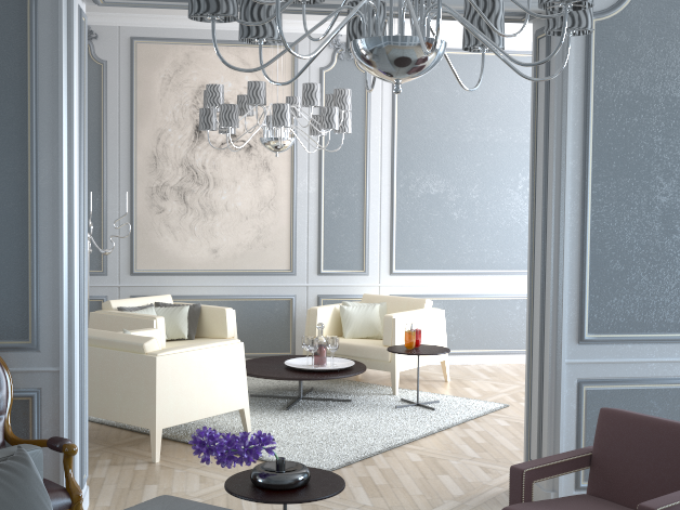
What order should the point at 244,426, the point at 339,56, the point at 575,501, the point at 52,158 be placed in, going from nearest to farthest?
the point at 575,501 → the point at 52,158 → the point at 244,426 → the point at 339,56

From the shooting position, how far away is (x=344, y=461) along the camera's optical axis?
16.2 ft

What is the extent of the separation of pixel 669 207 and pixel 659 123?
0.37 m

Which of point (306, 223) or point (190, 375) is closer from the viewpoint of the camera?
point (190, 375)

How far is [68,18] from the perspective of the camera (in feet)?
12.6

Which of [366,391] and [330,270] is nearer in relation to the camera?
[366,391]

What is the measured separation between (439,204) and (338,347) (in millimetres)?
1959

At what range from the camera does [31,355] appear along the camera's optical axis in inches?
153

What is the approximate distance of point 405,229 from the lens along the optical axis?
7.79 meters

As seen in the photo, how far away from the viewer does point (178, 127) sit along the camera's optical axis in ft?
24.6

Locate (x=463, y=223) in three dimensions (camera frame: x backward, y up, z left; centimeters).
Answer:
(-785, 26, -102)

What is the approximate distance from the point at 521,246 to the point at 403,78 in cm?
582

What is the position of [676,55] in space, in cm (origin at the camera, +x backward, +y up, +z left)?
(-420, 88, -148)

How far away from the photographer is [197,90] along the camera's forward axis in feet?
24.6

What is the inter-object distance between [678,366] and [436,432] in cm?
173

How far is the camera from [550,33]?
243 centimetres

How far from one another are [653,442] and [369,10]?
6.10 feet

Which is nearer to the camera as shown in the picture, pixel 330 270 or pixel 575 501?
pixel 575 501

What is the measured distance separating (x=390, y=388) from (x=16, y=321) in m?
3.48

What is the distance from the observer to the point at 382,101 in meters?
7.70

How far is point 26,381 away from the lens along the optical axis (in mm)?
3898

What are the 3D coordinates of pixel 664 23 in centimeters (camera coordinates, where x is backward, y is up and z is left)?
(-418, 102, -142)

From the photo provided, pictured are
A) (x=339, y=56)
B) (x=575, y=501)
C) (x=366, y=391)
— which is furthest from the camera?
(x=339, y=56)
